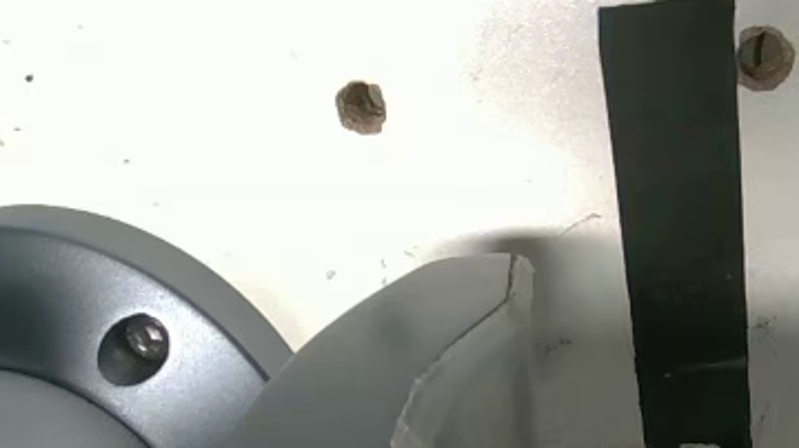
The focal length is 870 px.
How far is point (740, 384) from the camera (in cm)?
15.8
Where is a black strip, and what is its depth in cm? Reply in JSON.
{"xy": [689, 302], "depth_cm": 15.1}
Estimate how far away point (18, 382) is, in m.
0.153
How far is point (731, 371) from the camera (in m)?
0.157
